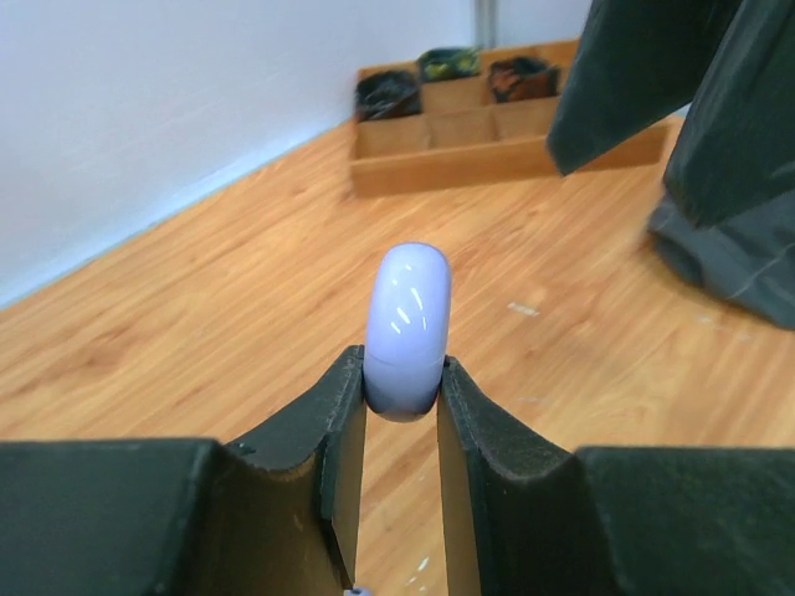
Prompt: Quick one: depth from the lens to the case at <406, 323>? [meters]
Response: Somewhere near 0.113 meters.

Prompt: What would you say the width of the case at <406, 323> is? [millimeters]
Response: Approximately 20 millimeters.

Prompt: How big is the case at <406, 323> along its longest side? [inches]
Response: Best guess, 1.8 inches.

